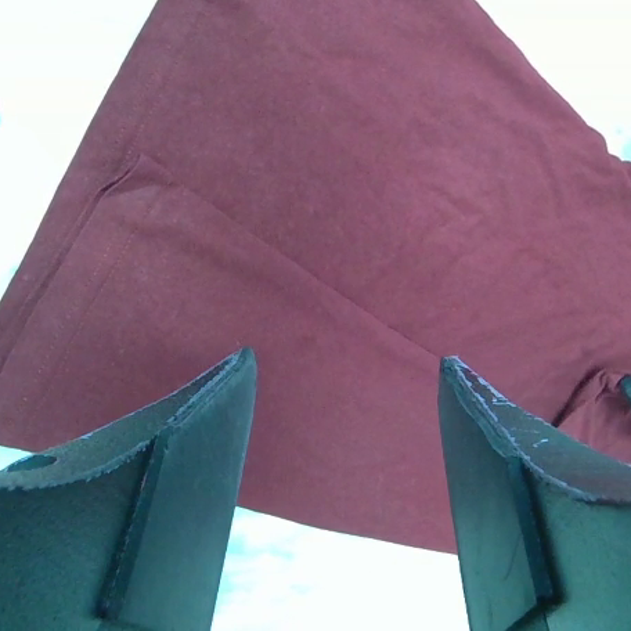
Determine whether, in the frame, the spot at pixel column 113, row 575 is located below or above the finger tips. Below
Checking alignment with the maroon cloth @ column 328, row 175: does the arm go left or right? Left
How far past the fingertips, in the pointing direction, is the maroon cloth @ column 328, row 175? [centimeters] 16.9 cm
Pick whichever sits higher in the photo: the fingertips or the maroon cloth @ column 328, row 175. The maroon cloth @ column 328, row 175
